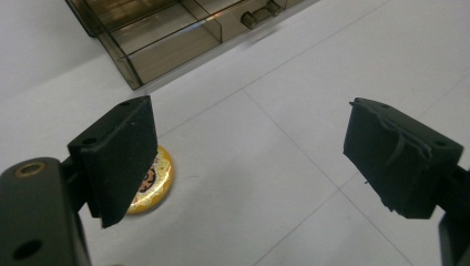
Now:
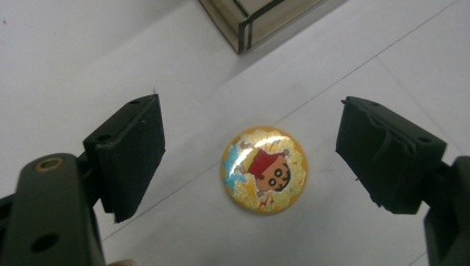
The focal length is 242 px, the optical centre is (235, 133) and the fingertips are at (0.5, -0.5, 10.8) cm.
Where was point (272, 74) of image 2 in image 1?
[158, 103]
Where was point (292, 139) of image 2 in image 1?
[164, 150]
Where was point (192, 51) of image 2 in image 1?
[97, 88]
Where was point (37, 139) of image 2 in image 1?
out of view
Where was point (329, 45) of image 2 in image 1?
[207, 82]
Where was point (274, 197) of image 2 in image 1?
[138, 198]
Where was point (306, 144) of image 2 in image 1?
[177, 155]
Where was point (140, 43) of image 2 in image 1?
[55, 84]
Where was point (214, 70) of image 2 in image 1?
[111, 101]
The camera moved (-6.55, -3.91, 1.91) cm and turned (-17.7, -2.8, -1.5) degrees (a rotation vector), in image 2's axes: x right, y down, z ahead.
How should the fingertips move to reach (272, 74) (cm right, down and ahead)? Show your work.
Same point in image 1: (158, 103)
Lens distortion: small
Corrected for the turn = (158, 103) rotated by (17.7, 2.8, 1.5) degrees = (166, 20)
Disparity in x = 166 - 272 = -106 px
Pixels from centre = 166 - 235 = -69 px
Depth = (focal length · move right - pixels from centre · move ahead) / disparity = (242 · (-6.55) - (-69) · 1.91) / (-106) = (-1585.1 - (-131.79)) / (-106) = -1453.31 / (-106) = 13.7 cm
Right of the camera = (x - centre x) · depth / focal length = (272 - 235) · 13.7 / 242 = 2.1 cm
Down from the camera = (y - centre y) · depth / focal length = (74 - 133) · 13.7 / 242 = -3.3 cm
Offset = (right, down, depth) - fingertips = (2.1, -3.3, 13.7) - (0.5, -0.5, 10.8) = (1.6, -2.8, 2.9) cm
Would the fingertips close on that exact spot? no
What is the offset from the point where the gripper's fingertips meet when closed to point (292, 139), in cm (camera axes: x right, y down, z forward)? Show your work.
Same point in image 1: (164, 150)
Lens distortion: small
Corrected for the turn = (164, 150) rotated by (17.7, 2.8, 1.5) degrees = (176, 73)
Disparity in x = 176 - 292 = -116 px
Pixels from centre = 176 - 235 = -59 px
Depth = (focal length · move right - pixels from centre · move ahead) / disparity = (242 · (-6.55) - (-59) · 1.91) / (-116) = (-1585.1 - (-112.69)) / (-116) = -1472.41 / (-116) = 12.7 cm
Right of the camera = (x - centre x) · depth / focal length = (292 - 235) · 12.7 / 242 = 3.0 cm
Down from the camera = (y - centre y) · depth / focal length = (139 - 133) · 12.7 / 242 = 0.3 cm
Offset = (right, down, depth) - fingertips = (3.0, 0.3, 12.7) - (0.5, -0.5, 10.8) = (2.5, 0.8, 1.9) cm
Would the fingertips close on that exact spot? no
